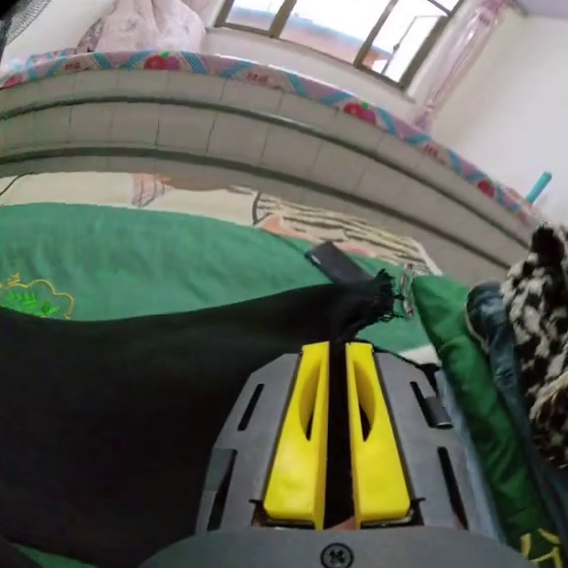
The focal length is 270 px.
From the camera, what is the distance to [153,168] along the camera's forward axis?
1.147 metres

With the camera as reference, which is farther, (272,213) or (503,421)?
(272,213)

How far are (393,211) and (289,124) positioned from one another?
0.709 metres

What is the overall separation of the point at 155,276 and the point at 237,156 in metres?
0.908

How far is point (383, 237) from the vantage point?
0.887 metres

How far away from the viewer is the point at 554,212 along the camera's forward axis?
1.628 metres

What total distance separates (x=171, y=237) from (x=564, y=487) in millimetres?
680

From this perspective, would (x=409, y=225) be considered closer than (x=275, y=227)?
No

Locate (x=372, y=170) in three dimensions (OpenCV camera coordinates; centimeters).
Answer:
(40.2, -57.4, 126.4)

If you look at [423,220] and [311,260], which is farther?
[423,220]

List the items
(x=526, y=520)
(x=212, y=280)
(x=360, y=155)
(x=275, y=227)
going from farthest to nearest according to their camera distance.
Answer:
1. (x=360, y=155)
2. (x=275, y=227)
3. (x=212, y=280)
4. (x=526, y=520)

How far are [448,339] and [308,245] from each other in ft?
1.414

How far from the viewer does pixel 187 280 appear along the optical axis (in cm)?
47.9

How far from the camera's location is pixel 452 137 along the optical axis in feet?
7.650

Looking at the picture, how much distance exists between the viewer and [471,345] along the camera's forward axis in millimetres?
247

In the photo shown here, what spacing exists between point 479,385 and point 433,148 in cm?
137.7

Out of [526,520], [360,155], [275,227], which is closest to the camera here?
[526,520]

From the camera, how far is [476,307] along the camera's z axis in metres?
0.253

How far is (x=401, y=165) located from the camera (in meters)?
1.253

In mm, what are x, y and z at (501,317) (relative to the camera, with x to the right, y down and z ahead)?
(219, 23, 218)

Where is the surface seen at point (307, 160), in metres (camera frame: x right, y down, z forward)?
(0.084, -0.571, 1.226)

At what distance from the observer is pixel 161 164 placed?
3.764ft

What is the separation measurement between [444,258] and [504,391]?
5.704ft
